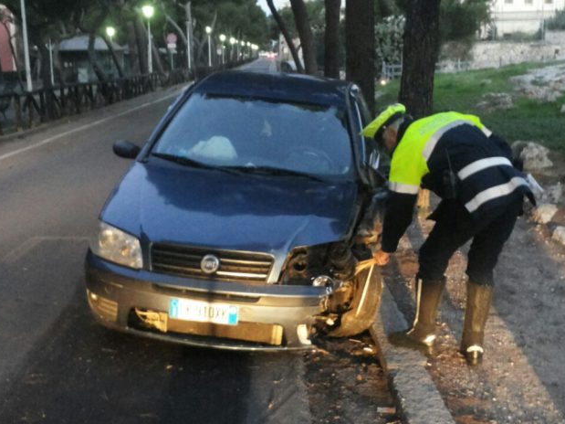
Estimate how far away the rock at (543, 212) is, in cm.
825.8
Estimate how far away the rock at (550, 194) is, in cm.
897.7
